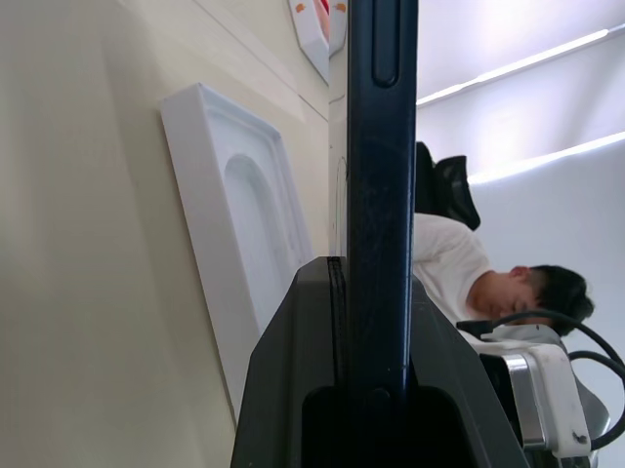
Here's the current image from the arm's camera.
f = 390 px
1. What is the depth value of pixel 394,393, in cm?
Approximately 6.0 cm.
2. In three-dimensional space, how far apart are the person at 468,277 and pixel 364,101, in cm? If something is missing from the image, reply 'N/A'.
105.2 cm or so.
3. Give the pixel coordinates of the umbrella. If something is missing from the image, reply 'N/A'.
N/A
